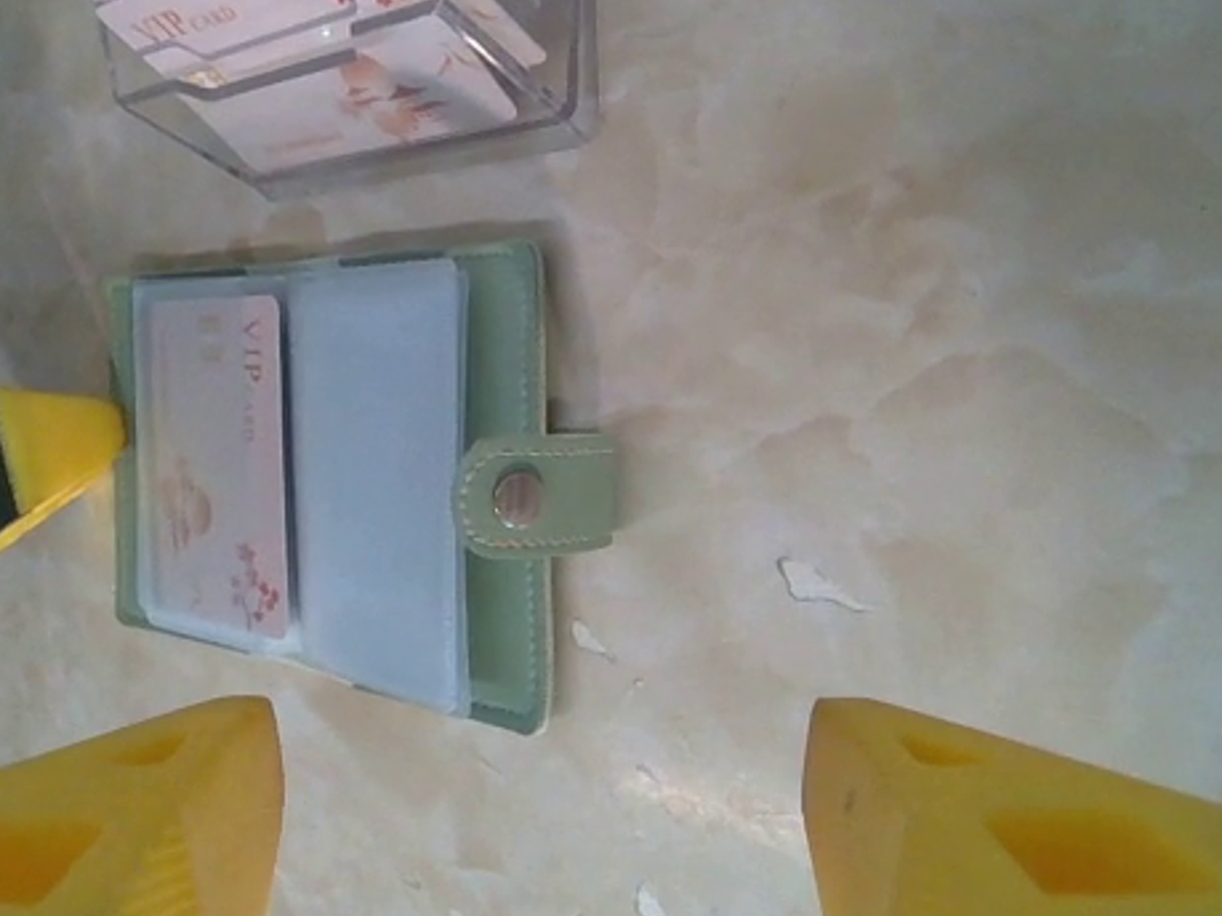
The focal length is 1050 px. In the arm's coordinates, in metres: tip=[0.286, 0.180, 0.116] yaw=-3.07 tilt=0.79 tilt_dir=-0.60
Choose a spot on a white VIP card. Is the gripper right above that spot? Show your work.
White VIP card: pixel (208, 384)
Going straight down, the gripper lands at: (929, 566)
Offset right in the picture ≈ -0.181 m
Offset up in the picture ≈ 0.029 m
Picture right, in the arm's axes = (cos(yaw), sin(yaw)) = (cos(-3.07), sin(-3.07)) = (-0.997, -0.072)
Picture up, in the arm's axes = (-sin(yaw), cos(yaw)) = (0.072, -0.997)
Move = offset right × picture right + offset up × picture up = -0.181 × (-0.997, -0.072) + 0.029 × (0.072, -0.997) = (0.183, -0.016) m
New position = tip + move = (0.286, 0.180) + (0.183, -0.016) = (0.469, 0.164) m
Distance to move = √(0.183² + (-0.016)²) = 0.184 m
Lined up (within 0.02 m)? 0.184 ≥ 0.02, so no
